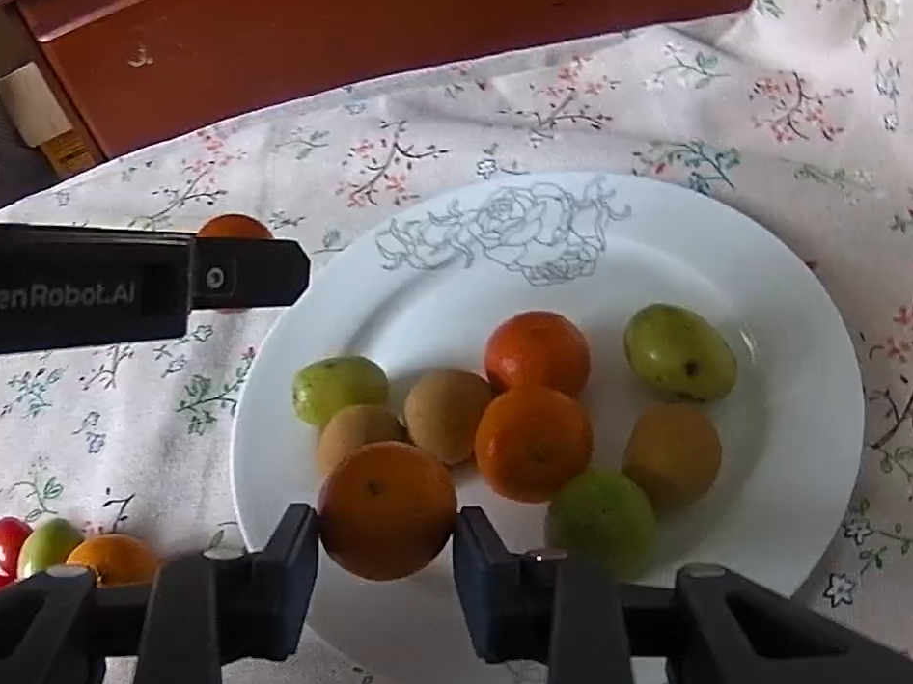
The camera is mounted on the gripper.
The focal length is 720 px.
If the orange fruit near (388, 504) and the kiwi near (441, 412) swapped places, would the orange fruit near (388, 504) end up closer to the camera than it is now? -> No
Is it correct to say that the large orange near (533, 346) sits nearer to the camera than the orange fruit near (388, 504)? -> No
